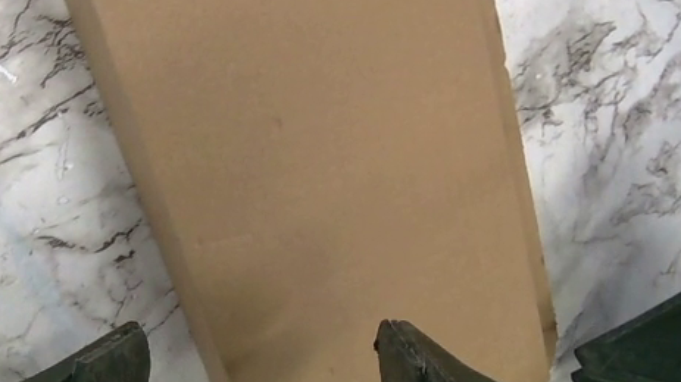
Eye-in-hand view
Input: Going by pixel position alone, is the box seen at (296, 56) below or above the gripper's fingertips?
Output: above
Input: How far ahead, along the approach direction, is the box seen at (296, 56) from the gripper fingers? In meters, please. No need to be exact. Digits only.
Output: 0.07
